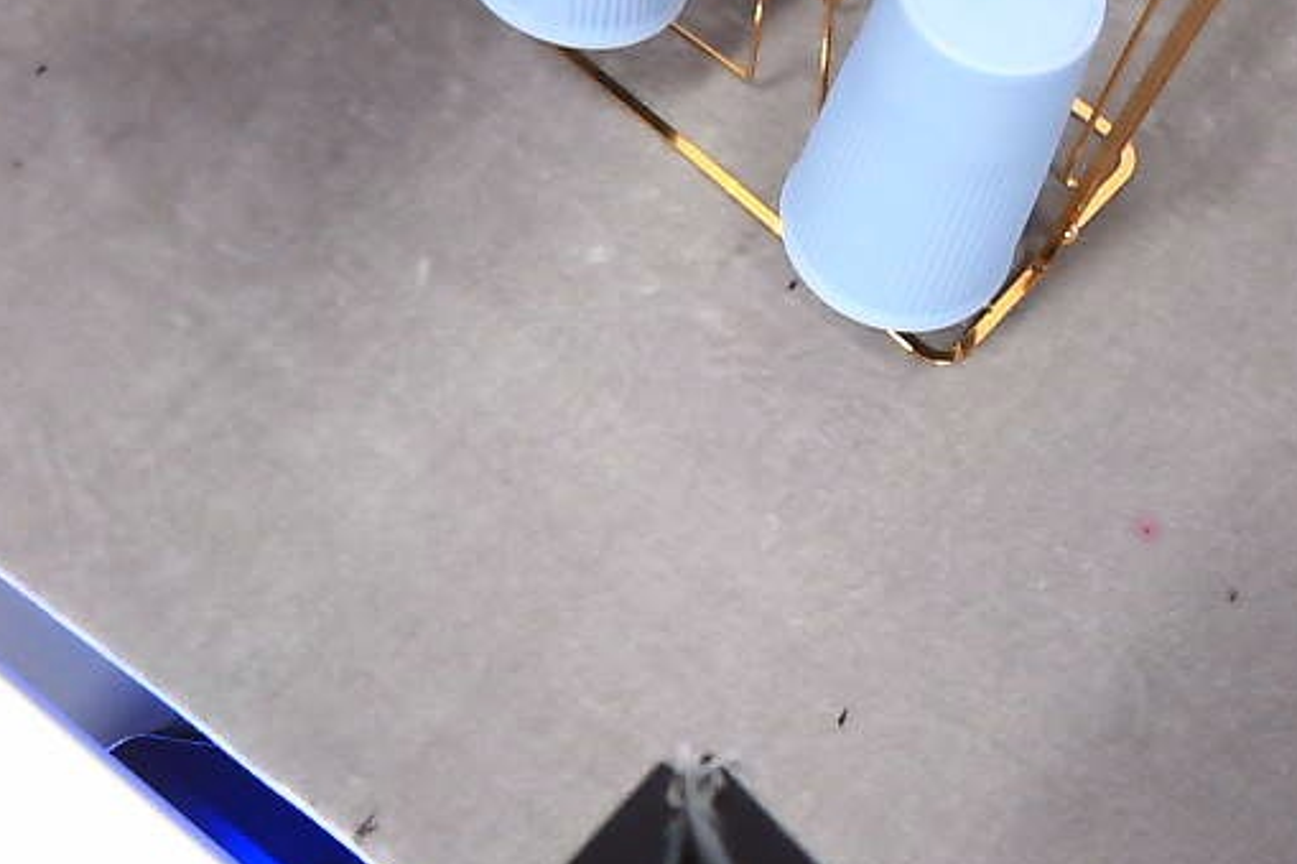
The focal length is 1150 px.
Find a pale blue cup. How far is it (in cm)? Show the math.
Position in the image: (916, 182)
Opposite edges: (834, 88), (1047, 167)
Size in pixels = sqrt((1047 - 834)**2 + (167 - 88)**2) = 227 px
Real size ~ 6.6 cm
Depth = focal length * real size / size in pixels = 1150 * 6.6 / 227 = 33.4 cm
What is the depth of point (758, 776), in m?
0.390
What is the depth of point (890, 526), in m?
0.416
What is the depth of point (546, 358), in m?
0.424
